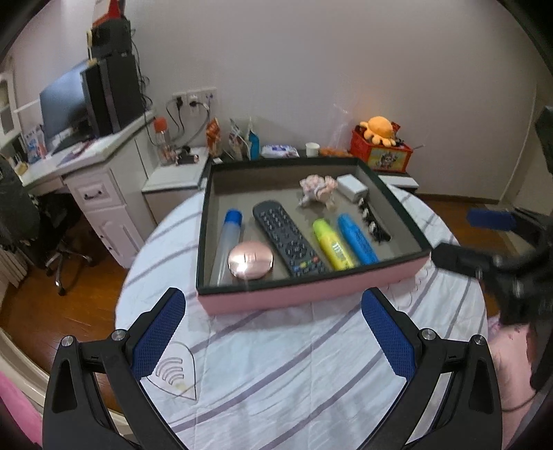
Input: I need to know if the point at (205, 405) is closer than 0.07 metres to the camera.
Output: no
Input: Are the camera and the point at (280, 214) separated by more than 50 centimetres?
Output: no
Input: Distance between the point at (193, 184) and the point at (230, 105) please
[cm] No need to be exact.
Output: 48
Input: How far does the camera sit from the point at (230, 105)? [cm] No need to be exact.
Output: 99
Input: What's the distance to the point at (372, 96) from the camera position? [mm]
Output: 954
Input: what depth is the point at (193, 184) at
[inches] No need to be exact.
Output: 35
